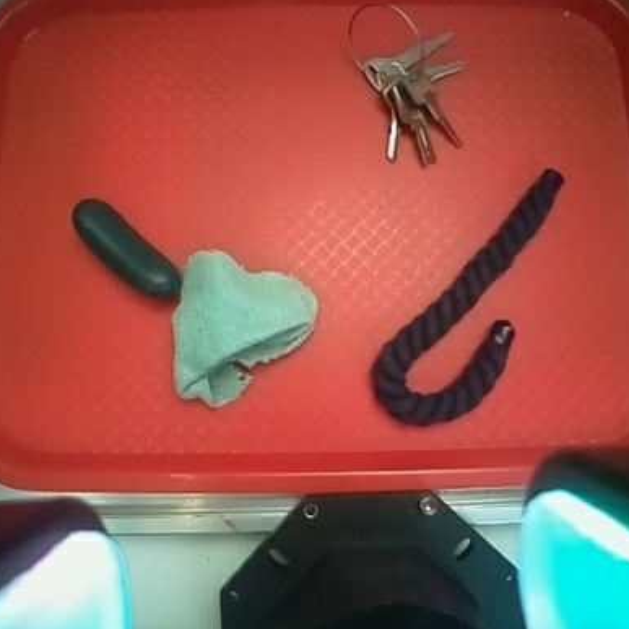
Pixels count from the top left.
Order the tray and the light-blue cloth by distance to the camera: which is closest? The light-blue cloth
Determine whether the pickle is narrower than 10 millimetres. True or false? False
Between the pickle at [122, 242] and the tray at [160, 80], how far is it? 101 millimetres
How far is the pickle from where the picture was taken? 275 millimetres
What's the physical length of the pickle? 71 millimetres
